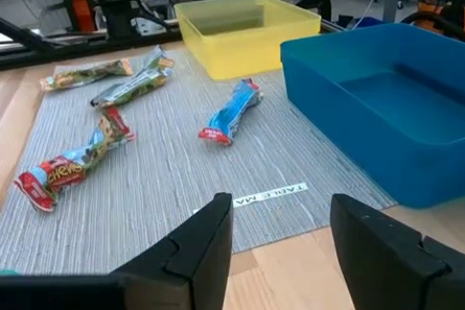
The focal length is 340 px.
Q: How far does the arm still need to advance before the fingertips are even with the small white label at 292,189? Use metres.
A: 0.174 m
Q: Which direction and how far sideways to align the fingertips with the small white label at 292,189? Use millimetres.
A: Right by 26 mm
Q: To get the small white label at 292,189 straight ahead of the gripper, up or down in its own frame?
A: Down
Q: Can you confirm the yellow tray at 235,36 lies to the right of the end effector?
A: Nope
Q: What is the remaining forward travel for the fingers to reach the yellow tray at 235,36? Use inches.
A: 15.6 in
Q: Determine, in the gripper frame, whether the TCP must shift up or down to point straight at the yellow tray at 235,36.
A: Up
